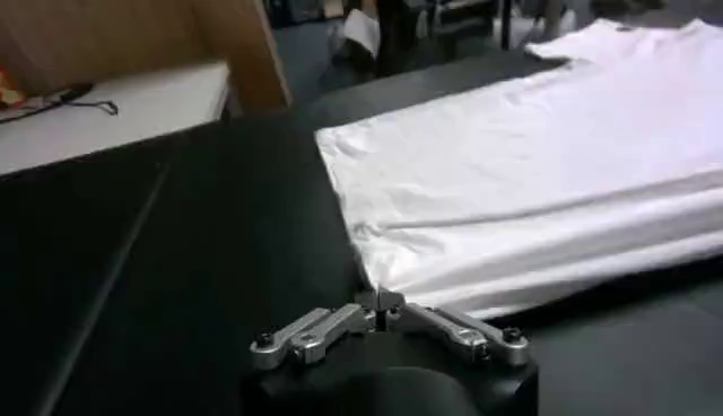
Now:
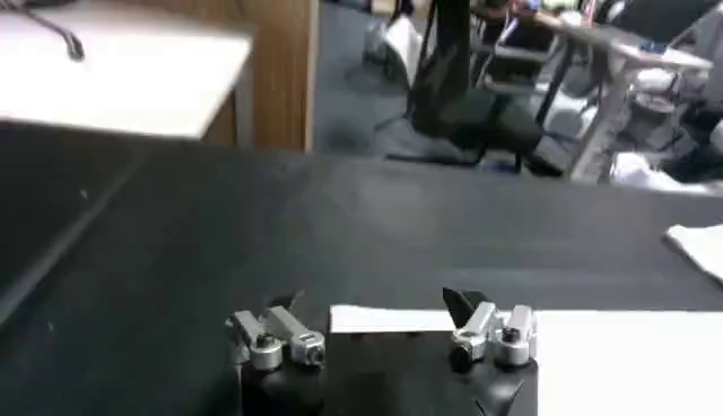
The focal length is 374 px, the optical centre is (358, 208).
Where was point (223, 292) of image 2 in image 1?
[254, 173]
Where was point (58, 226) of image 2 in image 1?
[151, 180]
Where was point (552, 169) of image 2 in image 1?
hidden
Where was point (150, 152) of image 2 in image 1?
[185, 137]
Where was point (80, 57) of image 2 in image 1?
[116, 111]
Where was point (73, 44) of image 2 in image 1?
[108, 106]
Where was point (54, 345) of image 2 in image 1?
[176, 214]
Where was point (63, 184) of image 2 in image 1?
[143, 165]
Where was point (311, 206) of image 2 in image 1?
[294, 126]
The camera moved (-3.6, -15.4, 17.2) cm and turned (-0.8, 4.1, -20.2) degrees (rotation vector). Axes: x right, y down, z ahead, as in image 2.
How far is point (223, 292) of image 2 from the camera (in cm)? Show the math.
In image 1: (254, 173)
Lens distortion: small
With the camera's turn undone = (254, 173) rotated by (0.8, -4.1, 20.2) degrees = (245, 128)
Disparity in y = 128 - 292 = -164 px
Pixels from centre = 128 - 208 = -80 px
Depth = (focal length * move down - pixels from centre * move ahead) / disparity = (374 * (-15.4) - (-80) * 17.2) / (-164) = (-5759.6 - (-1376)) / (-164) = -4383.6 / (-164) = 26.7 cm
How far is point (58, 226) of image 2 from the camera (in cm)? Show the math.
In image 1: (151, 180)
Lens distortion: small
With the camera's turn undone = (151, 180) rotated by (0.8, -4.1, 20.2) degrees = (139, 96)
Disparity in y = 96 - 226 = -130 px
Pixels from centre = 96 - 208 = -112 px
Depth = (focal length * move down - pixels from centre * move ahead) / disparity = (374 * (-15.4) - (-112) * 17.2) / (-130) = (-5759.6 - (-1926.4)) / (-130) = -3833.2 / (-130) = 29.5 cm
